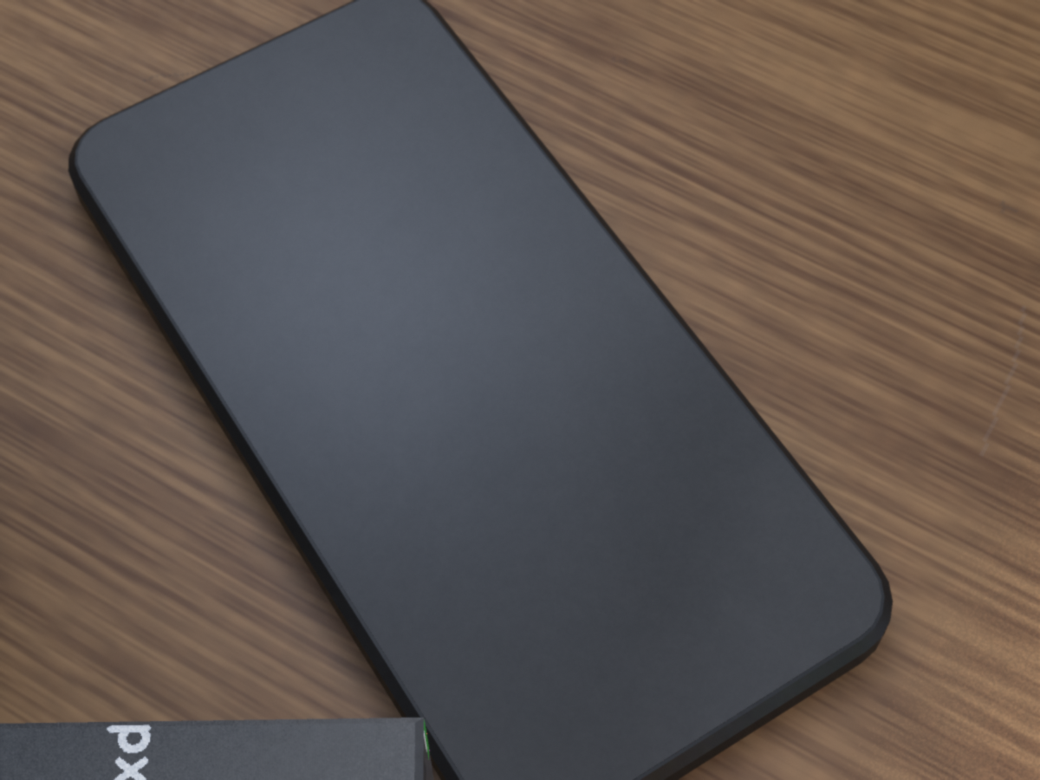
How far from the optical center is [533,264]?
0.994 feet

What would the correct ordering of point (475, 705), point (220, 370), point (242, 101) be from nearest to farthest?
point (475, 705) < point (220, 370) < point (242, 101)

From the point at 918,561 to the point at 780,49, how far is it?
0.105 meters

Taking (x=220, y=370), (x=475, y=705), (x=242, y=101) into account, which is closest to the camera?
(x=475, y=705)

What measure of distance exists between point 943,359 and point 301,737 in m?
0.162

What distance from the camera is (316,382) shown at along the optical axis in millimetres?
292

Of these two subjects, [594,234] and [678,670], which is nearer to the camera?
[678,670]

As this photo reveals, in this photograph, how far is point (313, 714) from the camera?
0.896 feet

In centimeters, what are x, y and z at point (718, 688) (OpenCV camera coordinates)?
(2.9, 4.4, 26.6)

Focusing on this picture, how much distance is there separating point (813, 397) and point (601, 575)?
52 mm

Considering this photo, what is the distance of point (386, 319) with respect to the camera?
0.298m

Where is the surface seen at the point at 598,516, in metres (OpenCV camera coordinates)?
(0.012, 0.020, 0.280)

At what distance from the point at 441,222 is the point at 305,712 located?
8.7 cm

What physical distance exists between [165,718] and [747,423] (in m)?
0.101

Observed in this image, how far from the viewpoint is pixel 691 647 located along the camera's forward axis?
0.269m

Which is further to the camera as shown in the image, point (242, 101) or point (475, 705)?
point (242, 101)

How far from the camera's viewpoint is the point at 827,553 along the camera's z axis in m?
0.277

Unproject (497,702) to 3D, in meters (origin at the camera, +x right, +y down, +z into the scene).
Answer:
(-0.003, 0.046, 0.265)

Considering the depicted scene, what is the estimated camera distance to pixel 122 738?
175 mm

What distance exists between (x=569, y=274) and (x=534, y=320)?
11 mm

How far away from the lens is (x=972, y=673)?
0.276 m

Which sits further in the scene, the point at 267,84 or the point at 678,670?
the point at 267,84

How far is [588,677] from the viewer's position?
10.51 inches
